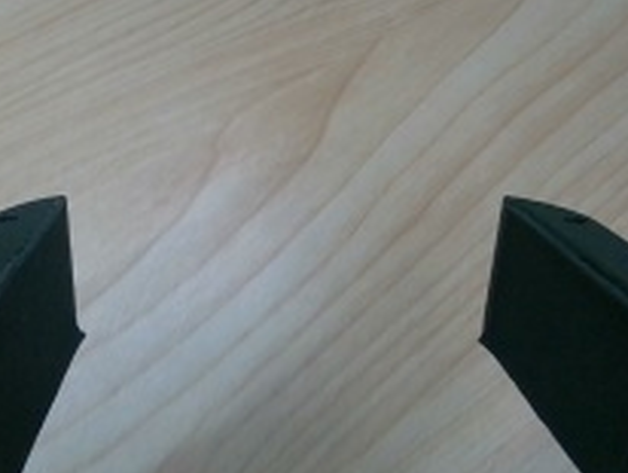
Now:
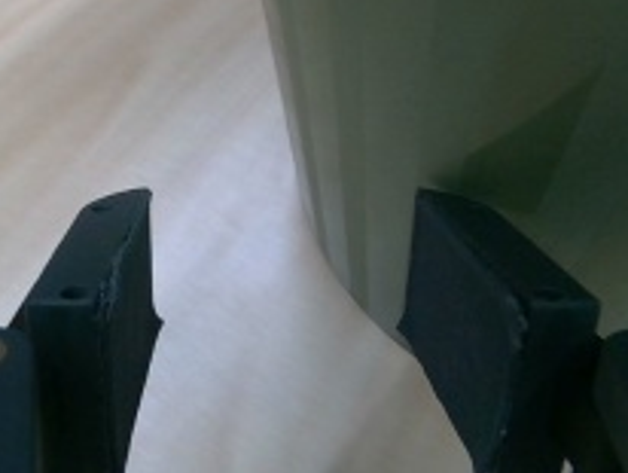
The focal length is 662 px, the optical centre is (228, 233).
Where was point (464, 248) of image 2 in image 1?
on the gripper
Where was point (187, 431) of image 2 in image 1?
[295, 97]
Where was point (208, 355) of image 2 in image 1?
[325, 53]
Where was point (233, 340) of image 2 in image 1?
[349, 48]
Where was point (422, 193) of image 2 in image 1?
on the gripper
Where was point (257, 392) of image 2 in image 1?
[363, 85]
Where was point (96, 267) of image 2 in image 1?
on the gripper
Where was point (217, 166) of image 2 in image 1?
out of view
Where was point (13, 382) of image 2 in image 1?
on the gripper
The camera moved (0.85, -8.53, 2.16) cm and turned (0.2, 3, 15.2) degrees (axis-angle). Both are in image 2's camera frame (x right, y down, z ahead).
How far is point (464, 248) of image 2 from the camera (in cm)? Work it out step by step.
In image 1: it moves with the camera, so can't triangulate
Depth by eye ≈ 8.8 cm
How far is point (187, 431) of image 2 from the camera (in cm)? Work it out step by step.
In image 1: (295, 97)
Lens distortion: small
Corrected for the turn = (295, 97) rotated by (-0.2, -3, -15.2) degrees = (223, 92)
Disparity in y = 92 - 431 = -339 px
Pixels from centre = 92 - 233 = -141 px
Depth = (focal length × move down - pixels from centre × move ahead) / disparity = (662 × (-8.53) - (-141) × 2.16) / (-339) = (-5646.86 - (-304.56)) / (-339) = -5342.3 / (-339) = 15.8 cm
